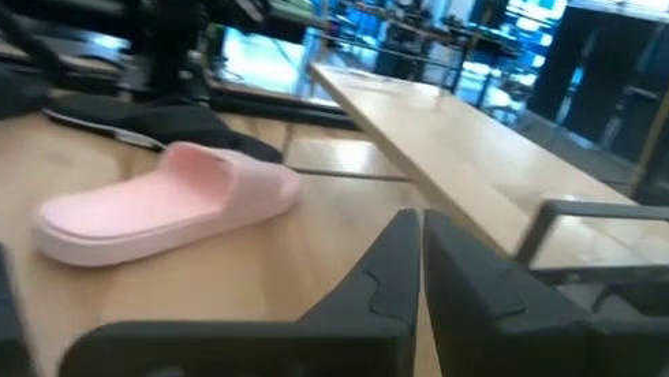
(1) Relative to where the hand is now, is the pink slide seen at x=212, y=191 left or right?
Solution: Left
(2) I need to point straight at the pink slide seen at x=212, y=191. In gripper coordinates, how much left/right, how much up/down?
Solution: Left: 16.9 centimetres, then down: 12.7 centimetres
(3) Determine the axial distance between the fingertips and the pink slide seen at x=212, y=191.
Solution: 27.3 centimetres
